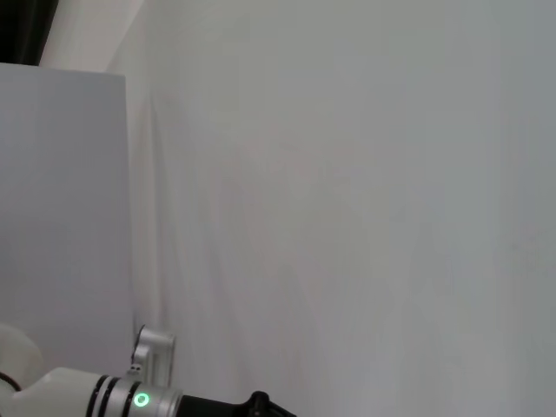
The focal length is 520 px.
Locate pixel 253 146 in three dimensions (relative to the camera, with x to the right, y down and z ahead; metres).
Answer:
(-0.058, -0.121, 1.000)

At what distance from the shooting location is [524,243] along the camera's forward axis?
53.6 cm

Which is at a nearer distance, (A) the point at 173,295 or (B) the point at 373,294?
(B) the point at 373,294

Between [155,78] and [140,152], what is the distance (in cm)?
24.7

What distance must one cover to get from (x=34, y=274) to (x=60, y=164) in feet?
1.01

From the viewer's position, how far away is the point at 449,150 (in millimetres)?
607

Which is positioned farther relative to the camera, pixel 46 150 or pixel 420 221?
pixel 46 150

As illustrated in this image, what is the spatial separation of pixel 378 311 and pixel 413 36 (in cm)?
35.6

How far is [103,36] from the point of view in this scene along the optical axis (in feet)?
6.66

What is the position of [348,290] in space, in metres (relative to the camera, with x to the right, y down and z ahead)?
(0.094, 0.117, 0.761)

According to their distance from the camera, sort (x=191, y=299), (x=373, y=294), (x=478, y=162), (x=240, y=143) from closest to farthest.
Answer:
(x=478, y=162)
(x=373, y=294)
(x=240, y=143)
(x=191, y=299)

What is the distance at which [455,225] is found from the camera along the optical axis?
23.72 inches

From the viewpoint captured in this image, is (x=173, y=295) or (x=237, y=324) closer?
(x=237, y=324)

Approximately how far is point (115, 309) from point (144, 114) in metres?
0.58

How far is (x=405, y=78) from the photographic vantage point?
2.170 feet

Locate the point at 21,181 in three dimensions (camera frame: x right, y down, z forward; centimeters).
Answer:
(-70.9, -7.7, 143.5)

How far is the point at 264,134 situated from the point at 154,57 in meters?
0.70

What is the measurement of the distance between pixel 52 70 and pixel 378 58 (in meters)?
1.16

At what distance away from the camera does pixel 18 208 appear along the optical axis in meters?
1.42

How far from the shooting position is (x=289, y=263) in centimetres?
89.4

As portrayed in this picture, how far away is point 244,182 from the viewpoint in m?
1.03

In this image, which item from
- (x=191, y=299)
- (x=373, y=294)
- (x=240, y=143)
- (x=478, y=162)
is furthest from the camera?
(x=191, y=299)

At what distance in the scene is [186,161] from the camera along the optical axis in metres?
1.30
